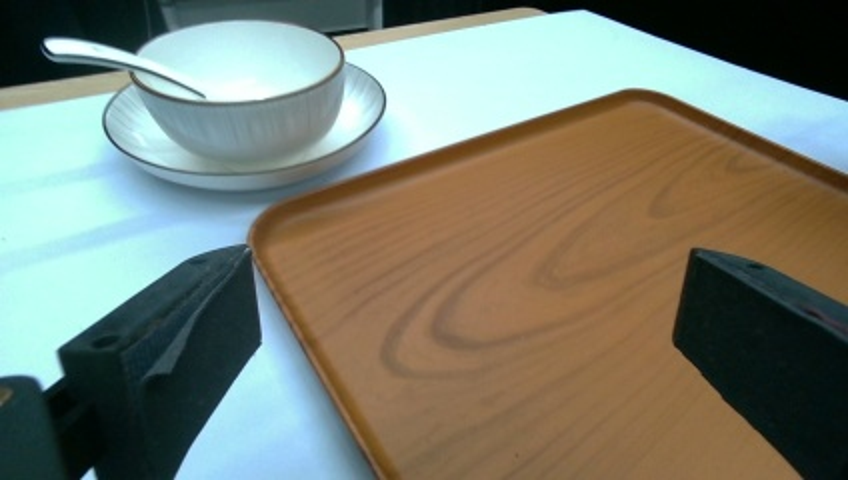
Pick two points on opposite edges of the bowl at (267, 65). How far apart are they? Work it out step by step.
Actual size ≈ 10.2 cm
Edges: (139, 90), (343, 90)
Size in pixels = 343 - 139 = 204 px
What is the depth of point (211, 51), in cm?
27.8
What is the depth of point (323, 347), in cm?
19.4
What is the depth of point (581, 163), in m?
0.321
